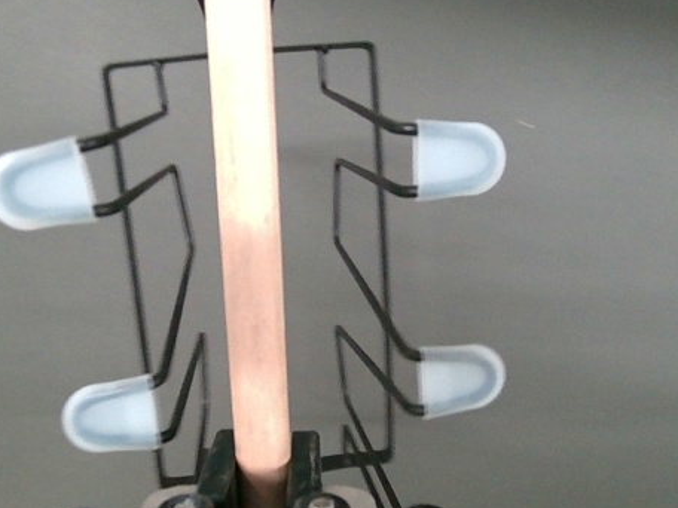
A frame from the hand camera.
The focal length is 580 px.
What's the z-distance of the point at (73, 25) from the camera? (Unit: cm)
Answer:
Roughly 46.0cm.
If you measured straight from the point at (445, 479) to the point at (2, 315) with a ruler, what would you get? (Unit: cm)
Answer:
Roughly 45.6cm.
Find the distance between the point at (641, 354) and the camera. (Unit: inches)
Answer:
Roughly 23.2in.
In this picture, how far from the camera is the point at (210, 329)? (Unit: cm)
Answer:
Roughly 52.5cm.
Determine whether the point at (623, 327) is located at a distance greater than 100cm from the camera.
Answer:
No.
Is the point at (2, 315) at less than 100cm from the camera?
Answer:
Yes.
